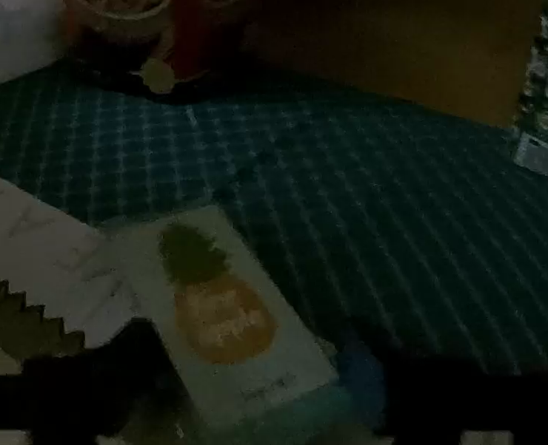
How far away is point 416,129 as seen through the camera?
27.1 centimetres

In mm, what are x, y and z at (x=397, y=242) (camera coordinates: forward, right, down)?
(205, 47, 8)

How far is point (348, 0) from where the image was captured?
309 mm

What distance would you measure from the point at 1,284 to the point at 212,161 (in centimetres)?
10.5

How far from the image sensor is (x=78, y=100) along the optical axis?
0.908ft

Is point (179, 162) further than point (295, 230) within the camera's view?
Yes

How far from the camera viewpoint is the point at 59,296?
0.17m

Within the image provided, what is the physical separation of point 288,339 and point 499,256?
0.10 metres

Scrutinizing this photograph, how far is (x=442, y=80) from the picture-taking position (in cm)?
30.9

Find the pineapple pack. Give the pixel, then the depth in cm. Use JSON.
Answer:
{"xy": [232, 332], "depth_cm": 14.0}

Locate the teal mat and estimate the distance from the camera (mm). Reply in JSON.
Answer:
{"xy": [332, 183], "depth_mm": 230}

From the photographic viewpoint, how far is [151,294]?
0.15m

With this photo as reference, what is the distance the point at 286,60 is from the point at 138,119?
122mm

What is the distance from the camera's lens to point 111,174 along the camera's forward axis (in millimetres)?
226

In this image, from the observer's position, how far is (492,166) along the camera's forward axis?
9.89 inches

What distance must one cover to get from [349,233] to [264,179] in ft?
0.15

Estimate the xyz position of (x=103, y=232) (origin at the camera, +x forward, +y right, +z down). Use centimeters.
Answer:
(19.9, -6.4, 0.4)

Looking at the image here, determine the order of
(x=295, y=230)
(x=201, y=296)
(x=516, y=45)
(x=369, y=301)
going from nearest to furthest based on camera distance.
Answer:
(x=201, y=296) → (x=369, y=301) → (x=295, y=230) → (x=516, y=45)

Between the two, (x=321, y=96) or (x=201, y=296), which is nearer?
(x=201, y=296)
